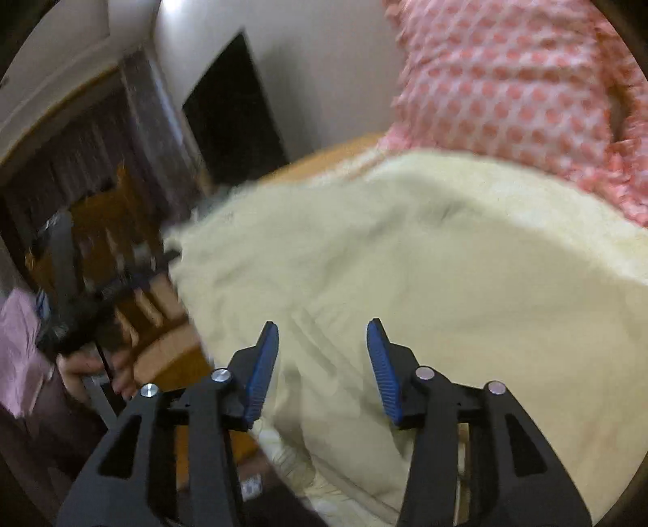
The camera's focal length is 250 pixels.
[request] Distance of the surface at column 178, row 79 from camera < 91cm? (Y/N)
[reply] N
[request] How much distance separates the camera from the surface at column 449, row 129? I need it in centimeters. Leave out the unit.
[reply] 35
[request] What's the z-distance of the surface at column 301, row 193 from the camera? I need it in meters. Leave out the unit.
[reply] 0.34
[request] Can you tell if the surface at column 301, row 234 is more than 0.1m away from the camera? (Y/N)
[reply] Y
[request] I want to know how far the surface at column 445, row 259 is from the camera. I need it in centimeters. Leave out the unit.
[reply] 18
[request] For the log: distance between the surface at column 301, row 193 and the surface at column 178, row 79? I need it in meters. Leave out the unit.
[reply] 2.53
